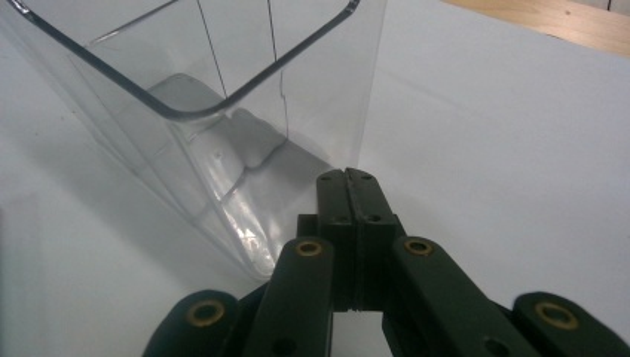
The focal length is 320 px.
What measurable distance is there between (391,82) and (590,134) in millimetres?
99

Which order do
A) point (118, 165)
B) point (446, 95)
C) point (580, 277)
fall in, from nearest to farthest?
point (580, 277), point (118, 165), point (446, 95)

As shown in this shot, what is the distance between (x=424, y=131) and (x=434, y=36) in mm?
85

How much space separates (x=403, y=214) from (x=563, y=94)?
0.122 meters

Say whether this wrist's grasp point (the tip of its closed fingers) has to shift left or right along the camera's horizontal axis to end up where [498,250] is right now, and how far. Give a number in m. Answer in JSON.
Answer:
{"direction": "right", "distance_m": 0.062}

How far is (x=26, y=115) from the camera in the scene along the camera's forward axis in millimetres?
169

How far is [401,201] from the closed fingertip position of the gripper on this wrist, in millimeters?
36

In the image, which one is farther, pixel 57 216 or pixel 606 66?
pixel 606 66

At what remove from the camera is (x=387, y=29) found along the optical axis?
21.0 cm

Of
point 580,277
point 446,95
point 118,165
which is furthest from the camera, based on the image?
point 446,95

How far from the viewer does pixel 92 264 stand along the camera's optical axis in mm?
122

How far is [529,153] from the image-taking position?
0.149m

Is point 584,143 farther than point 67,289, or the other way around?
point 584,143

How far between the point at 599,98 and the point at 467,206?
10.8cm

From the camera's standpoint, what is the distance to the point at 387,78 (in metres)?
0.181

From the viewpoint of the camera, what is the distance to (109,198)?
0.454 ft

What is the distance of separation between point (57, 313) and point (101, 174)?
0.060 m

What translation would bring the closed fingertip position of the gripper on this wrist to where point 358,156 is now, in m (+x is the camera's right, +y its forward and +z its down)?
(0.012, 0.040, -0.019)

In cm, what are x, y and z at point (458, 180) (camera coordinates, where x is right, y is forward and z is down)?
(6.3, 14.1, 0.1)

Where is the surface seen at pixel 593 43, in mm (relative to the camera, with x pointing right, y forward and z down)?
(200, 229, -97)

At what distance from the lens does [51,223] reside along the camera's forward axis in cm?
13.2

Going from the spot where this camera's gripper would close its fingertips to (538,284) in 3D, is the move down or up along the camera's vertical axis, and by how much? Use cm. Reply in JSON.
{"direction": "down", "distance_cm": 3.0}

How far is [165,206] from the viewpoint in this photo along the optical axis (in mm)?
136

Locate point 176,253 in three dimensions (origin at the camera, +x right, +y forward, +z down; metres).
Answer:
(-0.053, 0.124, 0.029)

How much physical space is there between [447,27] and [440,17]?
0.043 ft

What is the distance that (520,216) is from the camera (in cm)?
13.1
